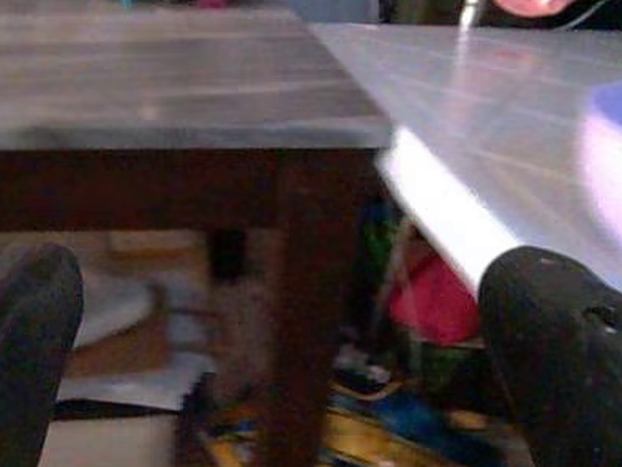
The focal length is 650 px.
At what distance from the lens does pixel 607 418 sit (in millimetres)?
72

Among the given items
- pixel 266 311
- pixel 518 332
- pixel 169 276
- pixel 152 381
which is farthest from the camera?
pixel 169 276

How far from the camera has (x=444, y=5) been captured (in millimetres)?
854

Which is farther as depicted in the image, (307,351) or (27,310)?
(307,351)

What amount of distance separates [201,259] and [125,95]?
579 mm

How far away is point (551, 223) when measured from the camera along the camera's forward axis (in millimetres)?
306

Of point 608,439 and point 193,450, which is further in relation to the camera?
point 193,450

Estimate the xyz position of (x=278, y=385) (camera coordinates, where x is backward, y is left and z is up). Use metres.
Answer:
(-0.539, 0.027, -0.129)

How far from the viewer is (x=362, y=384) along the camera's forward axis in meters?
0.870

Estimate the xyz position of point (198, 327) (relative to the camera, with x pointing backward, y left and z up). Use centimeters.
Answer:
(-87.6, 15.7, -13.1)

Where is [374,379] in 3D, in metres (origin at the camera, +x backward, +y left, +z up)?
(-0.877, -0.086, -0.199)

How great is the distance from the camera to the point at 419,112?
44.3 centimetres

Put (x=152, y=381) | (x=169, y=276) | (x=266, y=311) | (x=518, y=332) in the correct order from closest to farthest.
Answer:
(x=518, y=332)
(x=266, y=311)
(x=152, y=381)
(x=169, y=276)

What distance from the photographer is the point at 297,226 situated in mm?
456

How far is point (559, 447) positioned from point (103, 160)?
363 millimetres

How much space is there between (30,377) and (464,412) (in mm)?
850

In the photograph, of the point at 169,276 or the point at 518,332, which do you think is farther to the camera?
the point at 169,276

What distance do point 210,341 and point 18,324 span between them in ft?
2.667

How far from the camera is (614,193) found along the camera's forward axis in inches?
9.22

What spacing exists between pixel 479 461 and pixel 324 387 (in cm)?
36.3

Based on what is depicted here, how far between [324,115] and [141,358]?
1.717 feet

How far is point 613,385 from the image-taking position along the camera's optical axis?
2.80 inches

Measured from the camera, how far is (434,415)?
84.6cm
